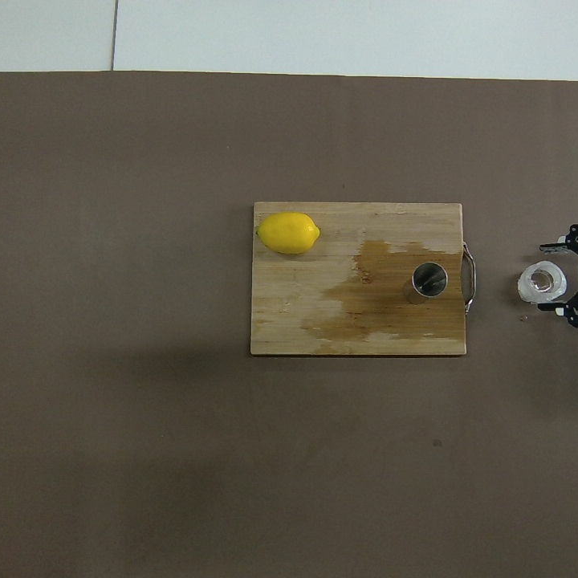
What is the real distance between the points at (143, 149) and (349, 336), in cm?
45.6
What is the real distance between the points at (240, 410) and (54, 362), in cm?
29.7
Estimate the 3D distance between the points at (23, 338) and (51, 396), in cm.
10.3
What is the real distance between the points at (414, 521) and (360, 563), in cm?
10.1
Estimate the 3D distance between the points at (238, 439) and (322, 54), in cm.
65.1
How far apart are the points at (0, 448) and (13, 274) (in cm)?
26.7
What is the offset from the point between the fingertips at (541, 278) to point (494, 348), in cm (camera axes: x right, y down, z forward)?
-6.9, 11.1, 1.6
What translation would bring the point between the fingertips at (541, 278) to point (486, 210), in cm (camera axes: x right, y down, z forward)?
-7.3, -11.1, 4.5
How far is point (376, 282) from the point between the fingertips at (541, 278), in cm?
25.6
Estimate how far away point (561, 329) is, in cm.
88.0
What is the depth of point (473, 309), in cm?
87.5
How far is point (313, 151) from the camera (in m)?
0.918
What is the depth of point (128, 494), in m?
0.828
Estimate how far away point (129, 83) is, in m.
0.925
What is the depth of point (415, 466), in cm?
84.6
